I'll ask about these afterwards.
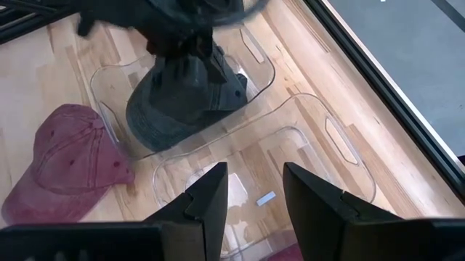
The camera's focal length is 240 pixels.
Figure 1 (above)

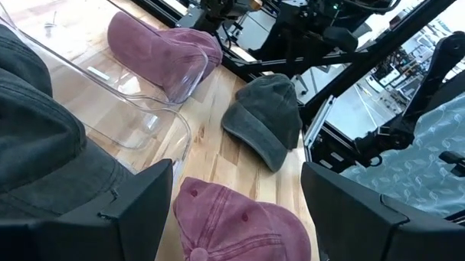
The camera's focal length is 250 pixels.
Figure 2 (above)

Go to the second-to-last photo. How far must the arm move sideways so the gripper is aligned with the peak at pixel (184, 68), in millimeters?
57 mm left, approximately.
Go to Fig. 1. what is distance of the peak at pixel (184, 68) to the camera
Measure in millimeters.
Maybe 210 mm.
